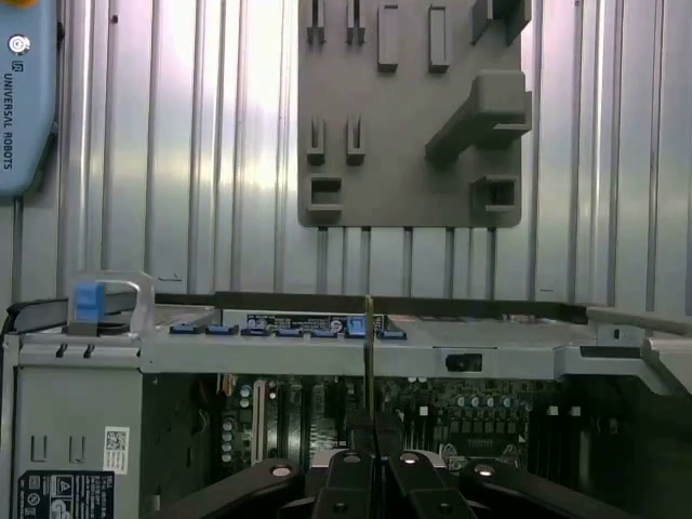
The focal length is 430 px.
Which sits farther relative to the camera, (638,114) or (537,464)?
(638,114)

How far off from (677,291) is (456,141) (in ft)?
0.90

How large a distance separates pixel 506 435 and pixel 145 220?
0.38 metres

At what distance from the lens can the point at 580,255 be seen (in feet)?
1.33

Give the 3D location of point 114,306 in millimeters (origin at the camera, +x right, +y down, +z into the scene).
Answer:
(-136, 24, 251)

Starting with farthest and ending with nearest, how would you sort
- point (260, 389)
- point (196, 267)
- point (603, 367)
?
1. point (196, 267)
2. point (260, 389)
3. point (603, 367)

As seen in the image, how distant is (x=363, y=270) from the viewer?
0.40 metres

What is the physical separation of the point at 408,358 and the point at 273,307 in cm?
18.1

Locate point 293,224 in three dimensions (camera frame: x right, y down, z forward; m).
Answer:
(-0.047, -0.038, 0.396)

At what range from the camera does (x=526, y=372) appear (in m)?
0.23

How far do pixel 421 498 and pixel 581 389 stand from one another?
359 mm

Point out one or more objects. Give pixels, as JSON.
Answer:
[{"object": "ram", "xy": [370, 357]}]

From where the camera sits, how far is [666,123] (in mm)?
410

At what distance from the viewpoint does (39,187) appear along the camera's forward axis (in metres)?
0.39

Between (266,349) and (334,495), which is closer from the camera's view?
(334,495)

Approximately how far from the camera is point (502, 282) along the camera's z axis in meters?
0.40

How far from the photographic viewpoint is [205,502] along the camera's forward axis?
0.303 feet

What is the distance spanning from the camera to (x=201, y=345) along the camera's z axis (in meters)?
0.22
